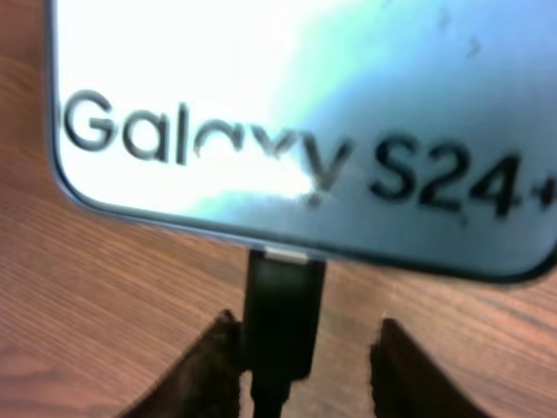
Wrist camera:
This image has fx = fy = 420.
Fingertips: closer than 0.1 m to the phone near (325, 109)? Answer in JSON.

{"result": true}

